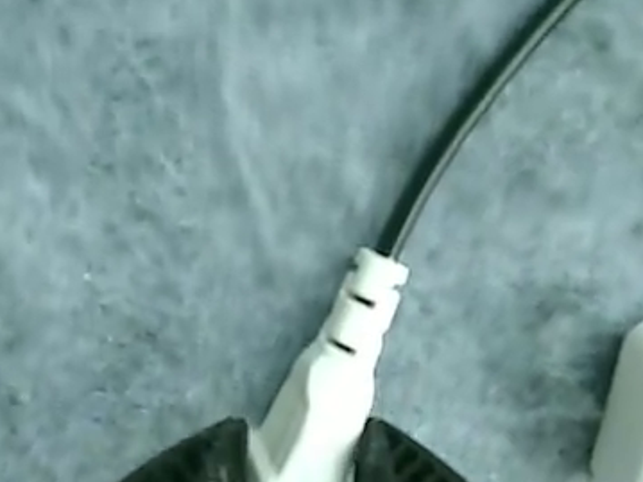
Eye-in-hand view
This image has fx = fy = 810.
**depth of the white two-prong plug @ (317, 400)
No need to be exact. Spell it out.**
Five inches

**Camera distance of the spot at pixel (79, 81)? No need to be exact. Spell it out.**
Five inches

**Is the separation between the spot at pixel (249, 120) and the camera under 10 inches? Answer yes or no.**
Yes

